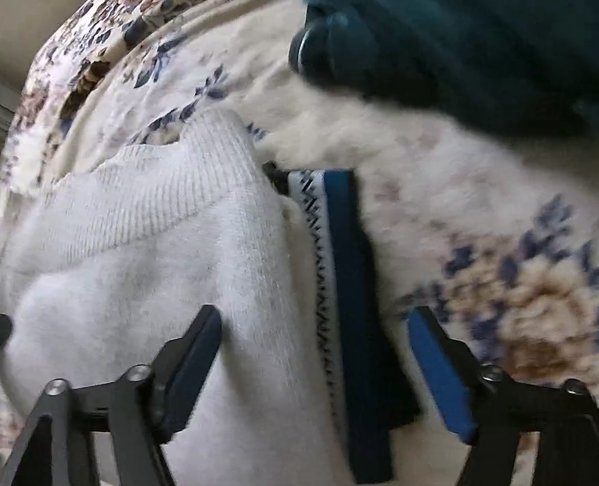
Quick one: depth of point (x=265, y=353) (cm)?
10.9 cm

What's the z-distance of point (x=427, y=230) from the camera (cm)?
23.5 cm

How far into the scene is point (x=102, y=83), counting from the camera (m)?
0.433 m

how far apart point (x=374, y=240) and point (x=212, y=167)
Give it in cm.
15.3 cm

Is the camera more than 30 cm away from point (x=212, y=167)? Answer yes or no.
no

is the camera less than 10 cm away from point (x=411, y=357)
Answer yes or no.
no

